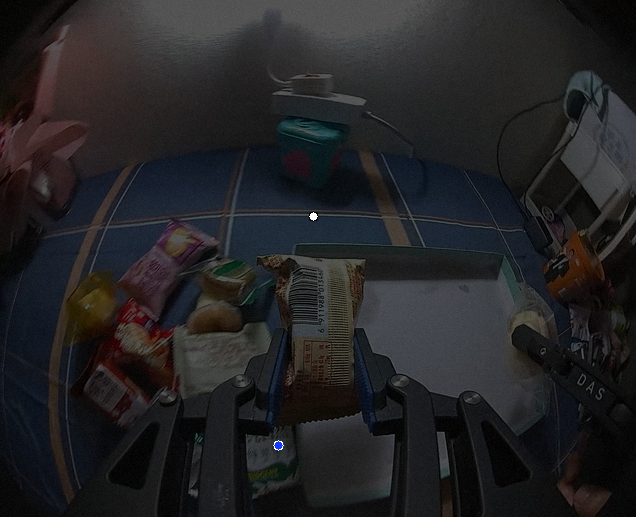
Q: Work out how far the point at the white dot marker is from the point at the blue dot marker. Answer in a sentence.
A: The point at the white dot marker and the point at the blue dot marker sit about 24.8 centimeters from each other.
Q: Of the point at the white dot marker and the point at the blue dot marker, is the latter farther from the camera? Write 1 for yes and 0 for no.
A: 0
